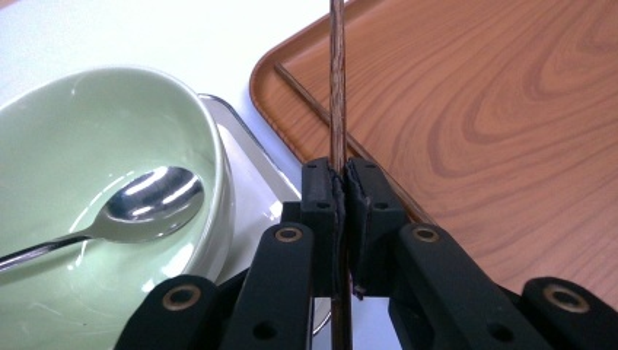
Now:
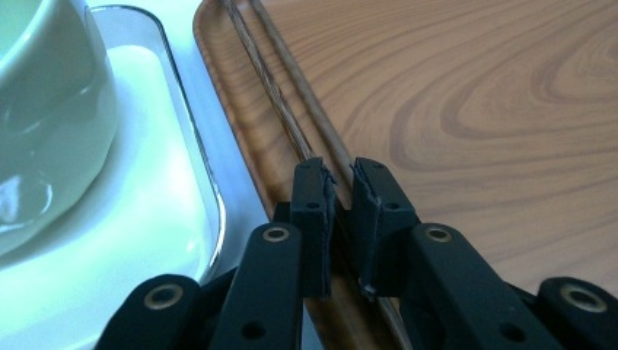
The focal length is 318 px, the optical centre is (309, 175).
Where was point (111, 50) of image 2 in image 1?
hidden
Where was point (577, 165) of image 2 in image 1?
[572, 146]
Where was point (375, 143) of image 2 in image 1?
[419, 163]
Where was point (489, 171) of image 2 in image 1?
[508, 165]
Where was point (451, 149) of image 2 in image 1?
[476, 154]
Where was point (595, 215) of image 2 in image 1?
[593, 181]
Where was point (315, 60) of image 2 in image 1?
[352, 104]
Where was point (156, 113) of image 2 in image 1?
[243, 174]
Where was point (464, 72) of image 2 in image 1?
[470, 89]
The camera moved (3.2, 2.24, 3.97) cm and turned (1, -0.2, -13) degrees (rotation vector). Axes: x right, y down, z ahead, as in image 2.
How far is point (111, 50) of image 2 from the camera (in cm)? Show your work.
Match in image 1: hidden, so can't triangulate
Estimated depth ≈ 15.9 cm
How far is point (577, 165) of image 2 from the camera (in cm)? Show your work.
Match in image 1: (572, 146)
Lens distortion: small
With the camera's turn undone = (572, 146) rotated by (-1, 0.2, 13) degrees = (573, 212)
Disparity in y = 212 - 165 = 47 px
Pixels from centre = 212 - 175 = 37 px
Depth = (focal length × move down - pixels from centre × move ahead) / disparity = (318 × 2.24 - 37 × 3.97) / 47 = (712.32 - 146.89) / 47 = 565.43 / 47 = 12.0 cm
